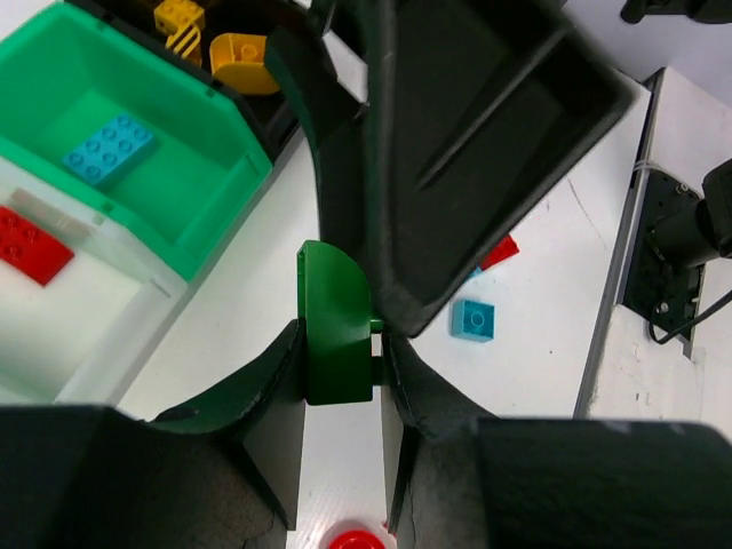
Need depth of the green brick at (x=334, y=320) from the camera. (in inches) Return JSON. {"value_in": 5.0}
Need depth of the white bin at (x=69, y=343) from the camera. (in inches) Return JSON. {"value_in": 12.5}
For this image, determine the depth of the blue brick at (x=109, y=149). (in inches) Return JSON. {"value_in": 13.6}
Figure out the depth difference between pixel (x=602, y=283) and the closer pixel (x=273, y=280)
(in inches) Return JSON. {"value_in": 4.0}
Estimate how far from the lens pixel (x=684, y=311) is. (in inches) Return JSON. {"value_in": 18.9}
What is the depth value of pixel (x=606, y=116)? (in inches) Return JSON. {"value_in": 4.1}
